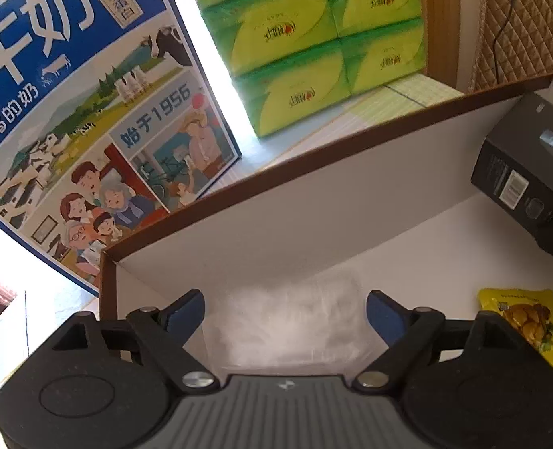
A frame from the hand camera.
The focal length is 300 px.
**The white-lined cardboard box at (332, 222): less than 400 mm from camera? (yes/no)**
yes

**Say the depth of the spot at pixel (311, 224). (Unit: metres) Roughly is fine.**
0.18 m

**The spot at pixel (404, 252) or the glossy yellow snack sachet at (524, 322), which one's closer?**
the glossy yellow snack sachet at (524, 322)

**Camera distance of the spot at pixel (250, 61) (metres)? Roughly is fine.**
0.27 m

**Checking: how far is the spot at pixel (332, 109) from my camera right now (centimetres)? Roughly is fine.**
34 cm

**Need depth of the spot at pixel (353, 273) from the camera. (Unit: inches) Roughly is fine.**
9 in

